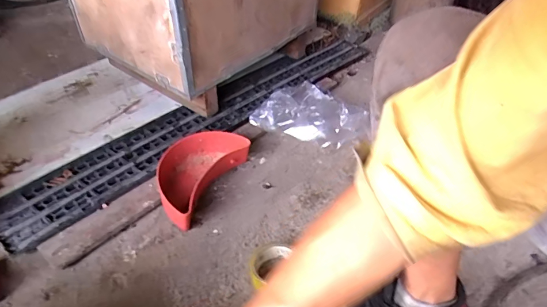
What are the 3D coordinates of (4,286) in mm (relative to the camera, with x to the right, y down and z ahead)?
(-493, 243, 702)

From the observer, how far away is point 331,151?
1.001m

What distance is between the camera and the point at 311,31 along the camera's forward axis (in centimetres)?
142.5

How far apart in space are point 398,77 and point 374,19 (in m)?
1.443

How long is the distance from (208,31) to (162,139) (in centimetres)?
30.3

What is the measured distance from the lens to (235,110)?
110.5 centimetres

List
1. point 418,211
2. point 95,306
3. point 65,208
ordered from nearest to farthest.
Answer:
1. point 418,211
2. point 95,306
3. point 65,208

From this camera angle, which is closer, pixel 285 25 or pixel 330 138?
pixel 330 138

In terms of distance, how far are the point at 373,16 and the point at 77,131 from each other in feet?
4.148

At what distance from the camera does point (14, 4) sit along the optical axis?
1.834 m

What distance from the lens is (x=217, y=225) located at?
2.707ft

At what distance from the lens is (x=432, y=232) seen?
0.940ft

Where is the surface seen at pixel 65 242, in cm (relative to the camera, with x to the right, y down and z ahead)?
(-42.1, 18.1, 77.5)

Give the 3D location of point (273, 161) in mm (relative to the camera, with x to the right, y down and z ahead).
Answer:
(-1, 20, 987)

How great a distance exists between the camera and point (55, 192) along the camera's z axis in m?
0.864

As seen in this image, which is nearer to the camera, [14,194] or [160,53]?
[14,194]

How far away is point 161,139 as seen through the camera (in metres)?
1.001

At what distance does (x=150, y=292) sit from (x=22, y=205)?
36.6 cm

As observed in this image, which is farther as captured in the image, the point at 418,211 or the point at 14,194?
the point at 14,194

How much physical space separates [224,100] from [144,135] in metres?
0.257

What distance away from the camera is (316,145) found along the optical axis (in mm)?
1008

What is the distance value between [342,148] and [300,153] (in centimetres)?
10.8

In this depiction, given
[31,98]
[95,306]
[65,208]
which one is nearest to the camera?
[95,306]
